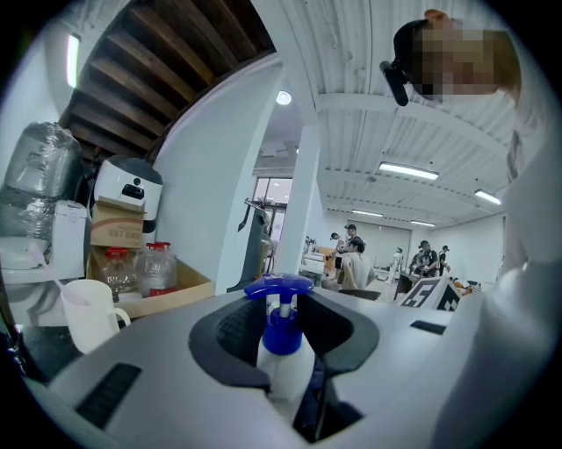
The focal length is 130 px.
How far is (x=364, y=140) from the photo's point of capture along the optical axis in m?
1.802

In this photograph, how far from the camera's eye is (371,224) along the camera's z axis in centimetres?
387.6

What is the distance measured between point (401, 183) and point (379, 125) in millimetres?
1814

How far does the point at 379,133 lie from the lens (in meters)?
1.546

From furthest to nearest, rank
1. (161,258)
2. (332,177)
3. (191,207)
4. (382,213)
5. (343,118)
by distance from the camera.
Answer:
1. (382,213)
2. (332,177)
3. (343,118)
4. (191,207)
5. (161,258)

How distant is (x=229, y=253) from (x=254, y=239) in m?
0.616

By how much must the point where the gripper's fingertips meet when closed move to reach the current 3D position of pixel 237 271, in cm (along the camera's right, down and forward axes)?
(-39.8, 37.6, 101.1)

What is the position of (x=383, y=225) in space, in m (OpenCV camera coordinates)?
(3.365, 0.072, 3.753)

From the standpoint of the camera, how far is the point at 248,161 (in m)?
0.731

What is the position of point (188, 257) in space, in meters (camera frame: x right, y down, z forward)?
(-0.587, 0.215, 0.729)

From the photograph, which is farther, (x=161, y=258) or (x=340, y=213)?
(x=340, y=213)

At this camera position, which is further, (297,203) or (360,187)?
(360,187)

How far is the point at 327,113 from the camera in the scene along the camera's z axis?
4.993 feet

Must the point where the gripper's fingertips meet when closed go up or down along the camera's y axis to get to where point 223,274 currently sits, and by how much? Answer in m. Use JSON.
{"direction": "down", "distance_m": 0.230}

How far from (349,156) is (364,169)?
1.987ft

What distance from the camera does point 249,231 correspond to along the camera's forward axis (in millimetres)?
1241

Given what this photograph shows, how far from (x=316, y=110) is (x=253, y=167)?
53.38 inches

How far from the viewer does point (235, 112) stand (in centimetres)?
84.8

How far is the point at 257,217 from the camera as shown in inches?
52.69

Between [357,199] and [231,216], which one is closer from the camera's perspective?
[231,216]

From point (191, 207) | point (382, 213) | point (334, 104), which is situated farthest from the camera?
point (382, 213)

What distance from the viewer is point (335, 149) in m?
2.262

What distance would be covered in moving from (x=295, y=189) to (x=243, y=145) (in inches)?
33.80

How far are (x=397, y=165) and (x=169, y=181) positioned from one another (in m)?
3.067

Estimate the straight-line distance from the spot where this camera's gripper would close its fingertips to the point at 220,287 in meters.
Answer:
0.707

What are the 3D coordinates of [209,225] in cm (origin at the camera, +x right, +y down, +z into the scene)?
(-40.8, 1.2, 70.3)

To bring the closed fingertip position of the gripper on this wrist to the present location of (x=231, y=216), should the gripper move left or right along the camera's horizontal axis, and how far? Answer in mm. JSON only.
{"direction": "left", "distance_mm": 271}
